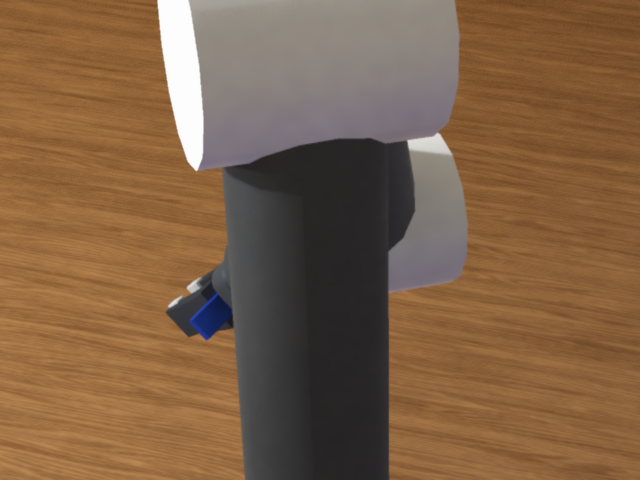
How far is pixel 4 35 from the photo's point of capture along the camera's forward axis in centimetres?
263.9

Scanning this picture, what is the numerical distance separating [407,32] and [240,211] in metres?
0.088

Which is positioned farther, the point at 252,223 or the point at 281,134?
the point at 252,223

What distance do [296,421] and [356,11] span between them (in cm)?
15.9

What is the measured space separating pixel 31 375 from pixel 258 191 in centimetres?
154.1

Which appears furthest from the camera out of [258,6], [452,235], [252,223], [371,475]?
[452,235]

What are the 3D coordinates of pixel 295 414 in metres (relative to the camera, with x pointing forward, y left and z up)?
(0.456, 0.009, -0.065)

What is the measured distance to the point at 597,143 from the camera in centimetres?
239.7

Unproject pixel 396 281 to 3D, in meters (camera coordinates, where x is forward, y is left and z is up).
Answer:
(0.590, -0.037, -0.020)

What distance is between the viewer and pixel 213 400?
6.083ft

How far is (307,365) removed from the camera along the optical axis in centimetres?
44.4

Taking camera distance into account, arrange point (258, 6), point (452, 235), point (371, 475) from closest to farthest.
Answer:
point (258, 6) → point (371, 475) → point (452, 235)

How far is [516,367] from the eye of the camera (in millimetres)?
1926

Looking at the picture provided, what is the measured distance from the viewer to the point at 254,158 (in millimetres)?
409

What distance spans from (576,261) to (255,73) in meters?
1.811

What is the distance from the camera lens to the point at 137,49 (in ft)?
8.569

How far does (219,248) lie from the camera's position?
6.967ft

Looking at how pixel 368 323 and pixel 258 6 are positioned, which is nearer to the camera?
pixel 258 6

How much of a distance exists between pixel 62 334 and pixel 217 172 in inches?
19.17

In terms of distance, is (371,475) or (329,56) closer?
(329,56)

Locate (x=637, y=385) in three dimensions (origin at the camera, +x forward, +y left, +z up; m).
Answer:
(1.904, -0.491, -0.225)

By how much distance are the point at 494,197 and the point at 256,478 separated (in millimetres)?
1814

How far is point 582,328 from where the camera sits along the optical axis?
1.998m
